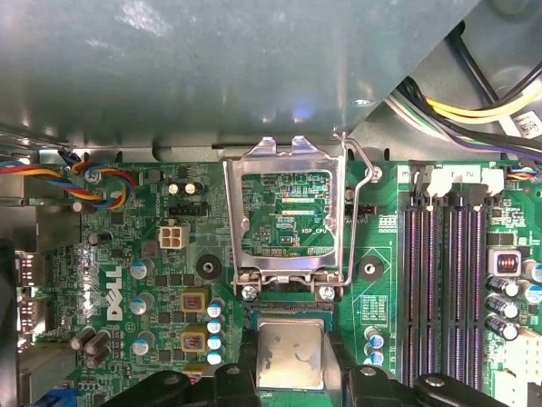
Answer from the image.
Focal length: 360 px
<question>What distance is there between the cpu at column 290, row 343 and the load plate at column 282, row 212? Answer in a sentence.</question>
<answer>The cpu at column 290, row 343 and the load plate at column 282, row 212 sit about 5.9 cm from each other.</answer>
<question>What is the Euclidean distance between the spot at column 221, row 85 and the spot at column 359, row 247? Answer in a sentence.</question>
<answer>As the crow flies, the spot at column 221, row 85 to the spot at column 359, row 247 is 10.9 cm.</answer>
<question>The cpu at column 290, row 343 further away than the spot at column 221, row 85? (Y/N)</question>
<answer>Y</answer>
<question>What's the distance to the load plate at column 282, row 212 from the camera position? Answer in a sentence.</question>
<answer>The load plate at column 282, row 212 appears at a camera distance of 16.7 cm.</answer>
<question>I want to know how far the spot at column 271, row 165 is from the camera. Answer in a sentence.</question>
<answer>In this image, the depth of the spot at column 271, row 165 is roughly 14.4 cm.</answer>
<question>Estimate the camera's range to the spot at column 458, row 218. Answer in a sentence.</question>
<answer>The z-distance from the camera to the spot at column 458, row 218 is 15.8 cm.</answer>
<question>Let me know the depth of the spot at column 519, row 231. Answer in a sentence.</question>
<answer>The distance from the camera to the spot at column 519, row 231 is 16.2 cm.</answer>
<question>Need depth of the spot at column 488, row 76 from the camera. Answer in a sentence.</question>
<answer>In this image, the depth of the spot at column 488, row 76 is roughly 17.2 cm.</answer>
